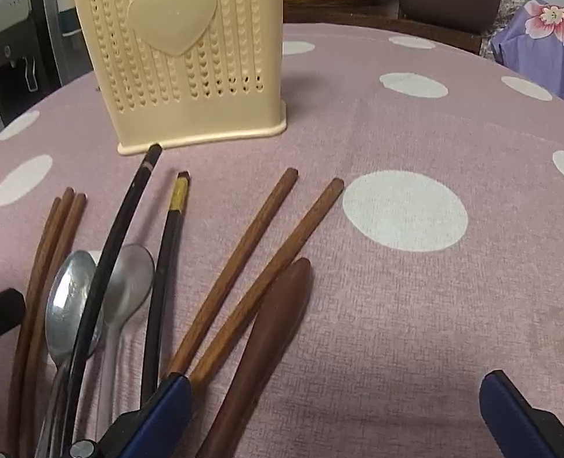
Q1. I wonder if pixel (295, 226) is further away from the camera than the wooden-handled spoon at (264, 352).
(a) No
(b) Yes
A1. b

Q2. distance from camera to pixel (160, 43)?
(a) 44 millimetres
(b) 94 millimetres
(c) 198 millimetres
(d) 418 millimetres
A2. c

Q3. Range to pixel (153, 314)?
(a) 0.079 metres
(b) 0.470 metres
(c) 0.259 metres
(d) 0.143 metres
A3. d

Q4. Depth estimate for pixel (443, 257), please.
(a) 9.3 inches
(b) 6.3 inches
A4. b

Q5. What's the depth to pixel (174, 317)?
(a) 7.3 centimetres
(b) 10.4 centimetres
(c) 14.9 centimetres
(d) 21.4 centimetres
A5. c

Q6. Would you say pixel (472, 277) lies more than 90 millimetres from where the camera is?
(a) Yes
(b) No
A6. a

